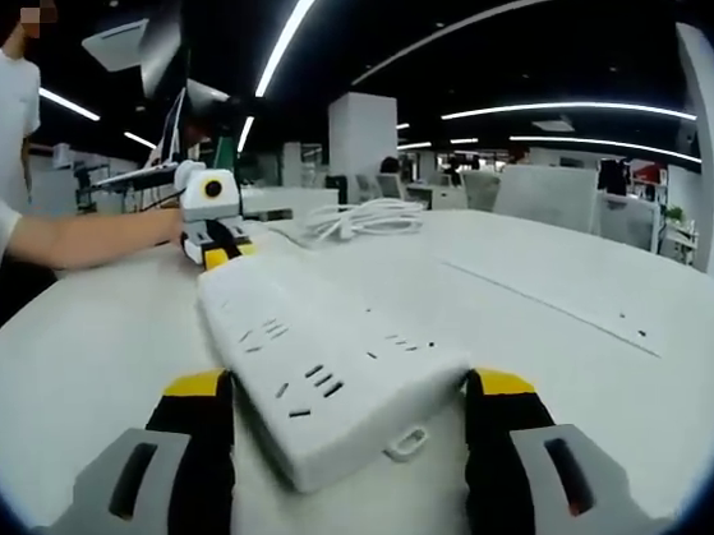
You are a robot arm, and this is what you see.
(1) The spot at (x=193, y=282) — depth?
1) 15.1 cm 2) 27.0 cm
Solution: 2
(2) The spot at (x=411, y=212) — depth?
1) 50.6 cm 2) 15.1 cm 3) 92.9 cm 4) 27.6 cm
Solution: 1
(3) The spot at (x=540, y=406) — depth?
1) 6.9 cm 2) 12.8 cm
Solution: 1
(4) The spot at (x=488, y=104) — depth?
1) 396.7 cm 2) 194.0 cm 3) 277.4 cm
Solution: 1
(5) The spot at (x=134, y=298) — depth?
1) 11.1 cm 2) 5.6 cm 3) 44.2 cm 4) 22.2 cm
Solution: 4
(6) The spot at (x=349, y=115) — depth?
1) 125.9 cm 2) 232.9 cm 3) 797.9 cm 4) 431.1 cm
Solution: 4
